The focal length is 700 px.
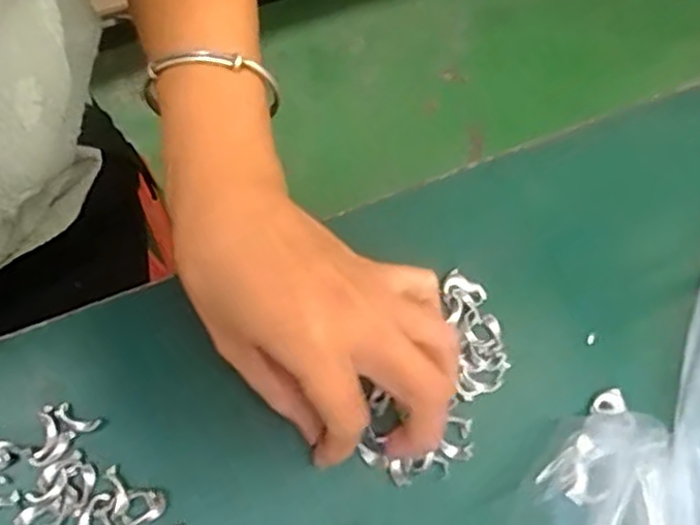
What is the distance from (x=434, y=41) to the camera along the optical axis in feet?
3.94

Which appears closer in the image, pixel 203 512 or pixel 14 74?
pixel 14 74

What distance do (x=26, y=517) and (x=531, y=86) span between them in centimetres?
112.0

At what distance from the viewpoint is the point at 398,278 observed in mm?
289

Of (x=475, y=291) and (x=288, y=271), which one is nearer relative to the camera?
(x=288, y=271)

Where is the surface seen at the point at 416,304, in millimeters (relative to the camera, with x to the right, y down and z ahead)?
(25, 16, 279)

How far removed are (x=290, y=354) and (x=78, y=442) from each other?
4.31 inches

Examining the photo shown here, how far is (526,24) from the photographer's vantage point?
1243mm

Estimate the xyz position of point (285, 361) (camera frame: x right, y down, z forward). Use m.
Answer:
(-0.024, 0.035, 0.254)

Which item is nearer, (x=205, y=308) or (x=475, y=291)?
(x=205, y=308)

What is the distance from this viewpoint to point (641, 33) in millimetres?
1253

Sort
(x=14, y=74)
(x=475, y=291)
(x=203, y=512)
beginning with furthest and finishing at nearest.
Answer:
(x=475, y=291)
(x=203, y=512)
(x=14, y=74)

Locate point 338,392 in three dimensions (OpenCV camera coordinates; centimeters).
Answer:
(-0.5, 4.6, 25.9)

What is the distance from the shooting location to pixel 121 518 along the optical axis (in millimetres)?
287

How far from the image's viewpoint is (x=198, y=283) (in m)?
0.27

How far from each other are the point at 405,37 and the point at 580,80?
313mm

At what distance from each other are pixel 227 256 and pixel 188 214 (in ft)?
0.09

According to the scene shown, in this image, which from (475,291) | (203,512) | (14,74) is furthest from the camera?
(475,291)

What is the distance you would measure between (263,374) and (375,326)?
53 mm

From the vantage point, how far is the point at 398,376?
0.27 metres

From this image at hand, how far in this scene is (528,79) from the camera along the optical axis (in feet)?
4.03

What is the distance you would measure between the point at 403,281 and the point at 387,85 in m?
0.92

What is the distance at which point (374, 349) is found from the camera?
26.5 cm
